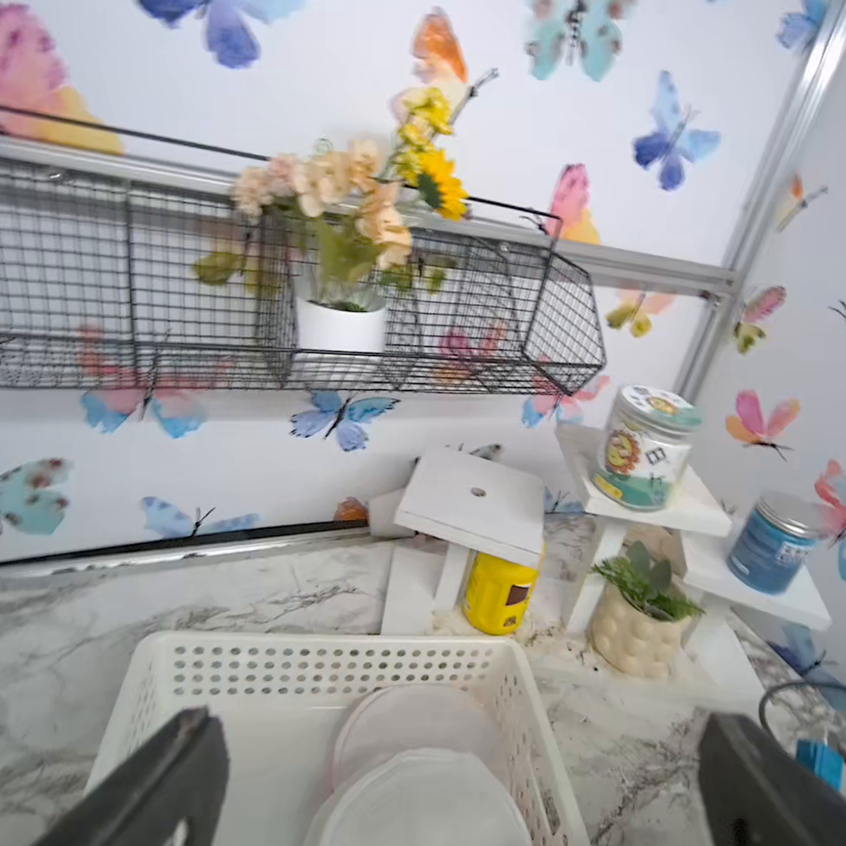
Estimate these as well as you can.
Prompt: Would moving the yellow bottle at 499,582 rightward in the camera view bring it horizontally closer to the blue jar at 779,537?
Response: Yes

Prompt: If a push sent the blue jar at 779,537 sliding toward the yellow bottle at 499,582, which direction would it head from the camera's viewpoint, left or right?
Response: Left

